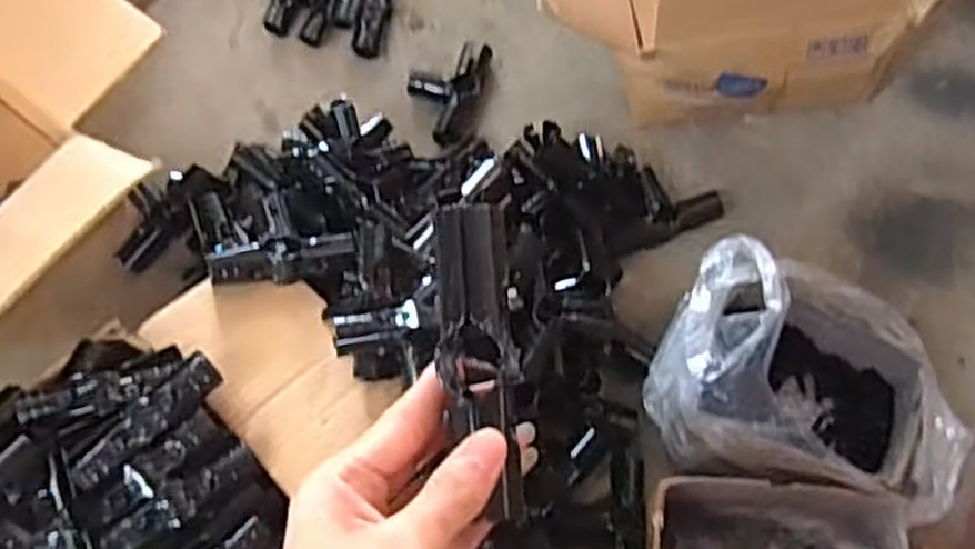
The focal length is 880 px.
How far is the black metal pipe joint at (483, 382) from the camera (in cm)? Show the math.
Endpoints: (473, 202), (495, 524)
True size ≈ 13.4 cm
Apparent size = √((495 - 473)² + (524 - 202)²) = 323 px
Distance = focal length · true size / apparent size = 880 · 13.4 / 323 = 36.5 cm
